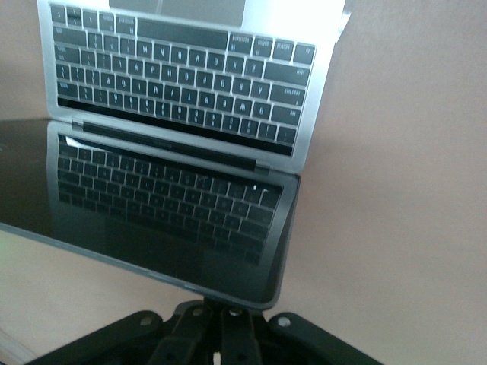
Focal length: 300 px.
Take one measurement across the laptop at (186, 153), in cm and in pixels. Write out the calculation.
Real size ≈ 23.2 cm
Edge pixels: (47, 152), (306, 155)
Size in pixels = sqrt((306 - 47)^2 + (155 - 152)^2) = 259 px
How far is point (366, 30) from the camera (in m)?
0.25
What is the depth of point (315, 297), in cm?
35.2
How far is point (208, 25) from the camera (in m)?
0.27
